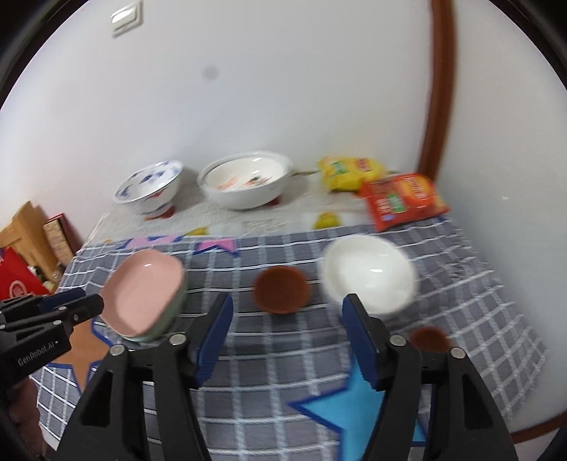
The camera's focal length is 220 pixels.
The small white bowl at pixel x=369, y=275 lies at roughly 28.7 centimeters from the camera.
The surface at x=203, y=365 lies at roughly 6.5 centimeters from the camera.
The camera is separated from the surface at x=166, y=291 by 27.7 centimeters.
